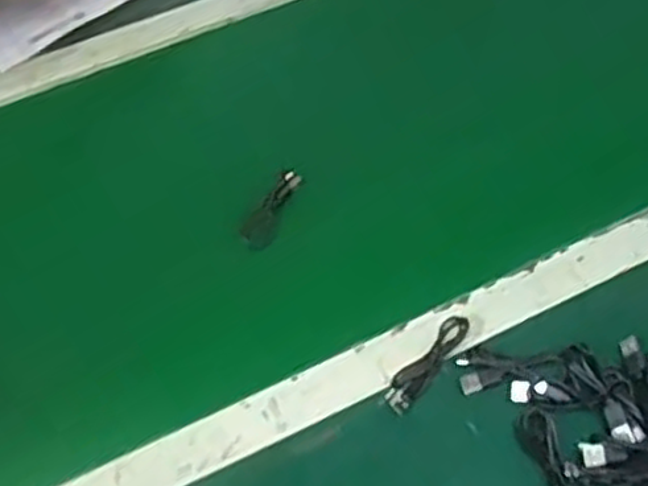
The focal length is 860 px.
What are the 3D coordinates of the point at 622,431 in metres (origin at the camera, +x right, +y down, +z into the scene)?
(0.186, 0.118, 0.520)

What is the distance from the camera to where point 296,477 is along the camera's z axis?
57.7cm

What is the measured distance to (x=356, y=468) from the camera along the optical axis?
567 mm

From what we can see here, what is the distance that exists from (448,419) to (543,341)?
8.4 cm

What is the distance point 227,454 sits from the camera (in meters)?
0.593

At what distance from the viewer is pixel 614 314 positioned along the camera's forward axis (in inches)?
22.55

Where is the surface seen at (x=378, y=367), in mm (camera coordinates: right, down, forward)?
(40, 84, 597)

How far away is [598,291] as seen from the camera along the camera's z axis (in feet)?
1.940

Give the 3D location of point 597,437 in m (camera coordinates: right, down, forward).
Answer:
(0.169, 0.120, 0.518)

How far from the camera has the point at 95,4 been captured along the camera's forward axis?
91.8 centimetres

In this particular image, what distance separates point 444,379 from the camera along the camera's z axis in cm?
57.8

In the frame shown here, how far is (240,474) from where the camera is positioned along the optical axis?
58.5 cm

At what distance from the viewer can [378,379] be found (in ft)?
1.936
